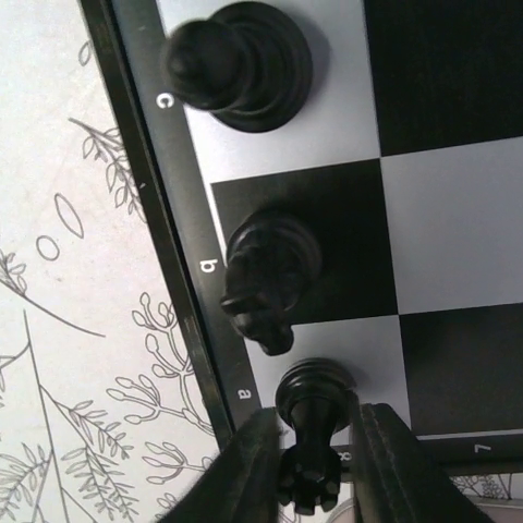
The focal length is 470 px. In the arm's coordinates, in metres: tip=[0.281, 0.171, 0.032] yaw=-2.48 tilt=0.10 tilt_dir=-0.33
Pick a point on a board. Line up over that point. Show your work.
Board: at (517, 162)
Going straight down, the gripper lands at: (325, 431)
Gap right in the picture ≈ 0.034 m
Gap up in the picture ≈ 0.053 m
Picture right, in the arm's axes = (cos(yaw), sin(yaw)) = (cos(-2.48), sin(-2.48)) = (-0.789, -0.614)
Picture up, in the arm's axes = (-sin(yaw), cos(yaw)) = (0.614, -0.789)
Move = gap right × picture right + gap up × picture up = 0.034 × (-0.789, -0.614) + 0.053 × (0.614, -0.789) = (0.006, -0.063) m
New position = tip + move = (0.281, 0.171) + (0.006, -0.063) = (0.287, 0.108) m
Length of the move = √(0.006² + (-0.063)²) = 0.063 m
Lined up already (within 0.02 m)? 0.063 ≥ 0.02, so no
